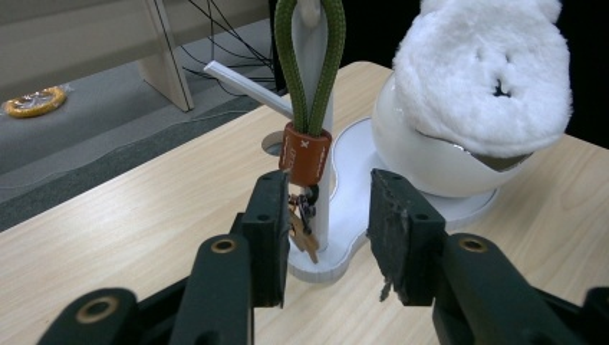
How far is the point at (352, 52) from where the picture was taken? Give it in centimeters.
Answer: 132.1 cm.
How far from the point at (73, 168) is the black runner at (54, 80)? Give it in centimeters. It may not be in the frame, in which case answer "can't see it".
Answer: can't see it
